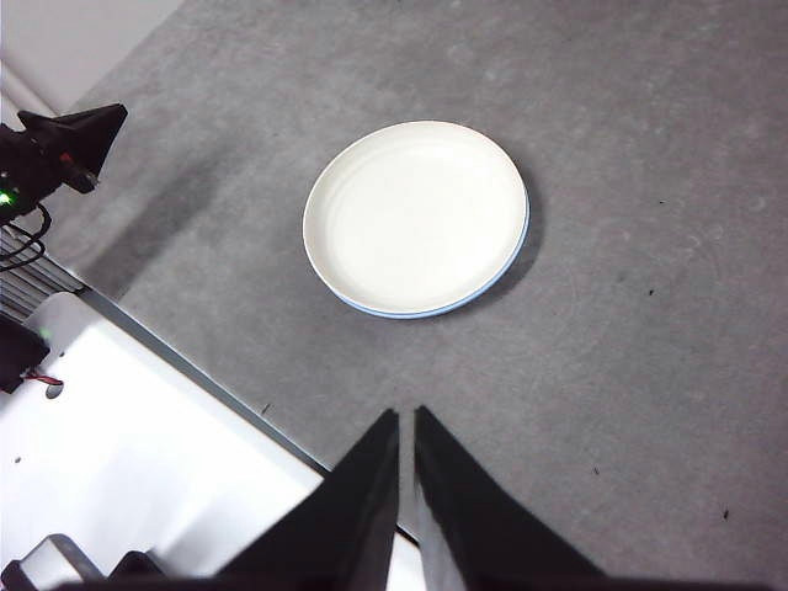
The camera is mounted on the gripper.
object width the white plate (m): 0.200
